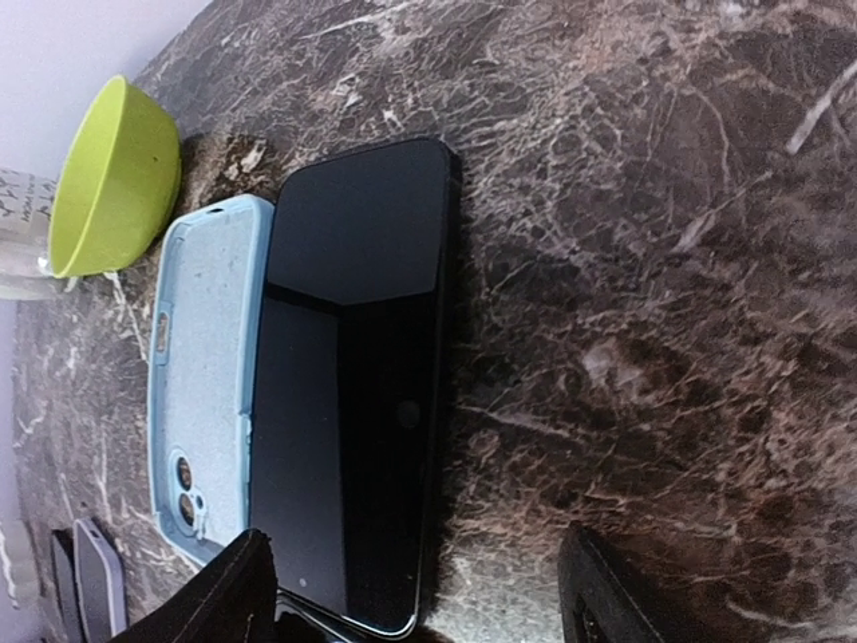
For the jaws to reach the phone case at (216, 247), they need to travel 8.6 centimeters left, 3.8 centimeters up and 11.5 centimeters forward.
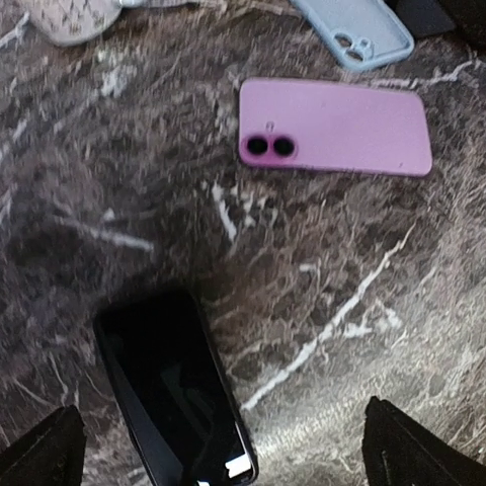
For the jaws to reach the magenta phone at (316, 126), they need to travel 6.7 centimeters right, 7.0 centimeters up and 18.0 centimeters forward.
